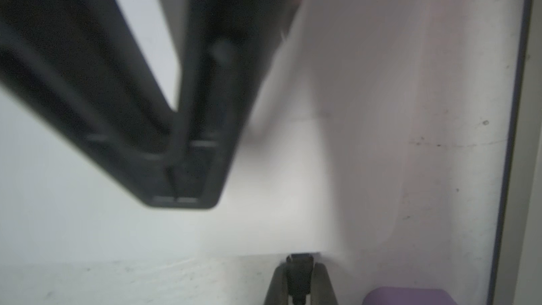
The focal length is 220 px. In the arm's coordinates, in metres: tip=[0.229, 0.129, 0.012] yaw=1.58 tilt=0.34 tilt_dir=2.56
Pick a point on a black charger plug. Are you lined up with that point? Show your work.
Black charger plug: at (299, 281)
Where the gripper would land: (279, 275)
Offset right in the picture ≈ 0.006 m
Offset up in the picture ≈ 0.005 m (as if seen from straight overhead; perspective puts the point's pixel below the landing spot)
Picture right, in the arm's axes = (cos(yaw), sin(yaw)) = (cos(1.58), sin(1.58)) = (-0.009, 1.000)
Picture up, in the arm's axes = (-sin(yaw), cos(yaw)) = (-1.000, -0.009)
Move = offset right · picture right + offset up · picture up = 0.006 · (-0.009, 1.000) + 0.005 · (-1.000, -0.009) = (-0.005, 0.006) m
Goal = tip + move = (0.229, 0.129) + (-0.005, 0.006) = (0.224, 0.135) m
Distance to move = √((-0.005)² + 0.006²) = 0.008 m
Lined up (within 0.02 m)? 0.008 < 0.02, so yes
